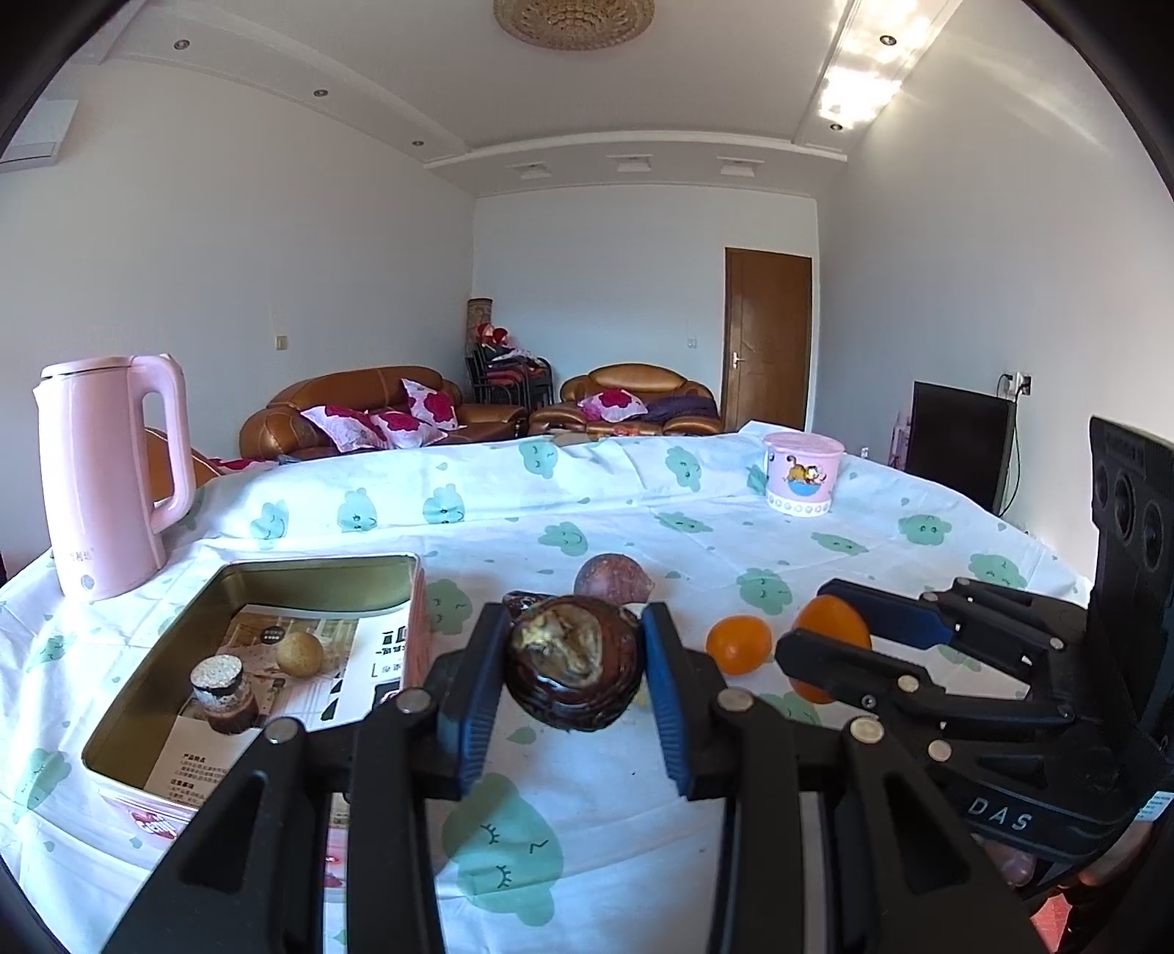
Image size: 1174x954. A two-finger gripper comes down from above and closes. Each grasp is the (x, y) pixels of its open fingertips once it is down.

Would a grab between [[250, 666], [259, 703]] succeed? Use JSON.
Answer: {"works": false, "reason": "misses"}

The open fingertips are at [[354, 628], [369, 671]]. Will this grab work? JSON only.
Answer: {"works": false, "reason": "misses"}

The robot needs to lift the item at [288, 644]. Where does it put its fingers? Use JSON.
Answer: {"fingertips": [[269, 664], [339, 652]]}

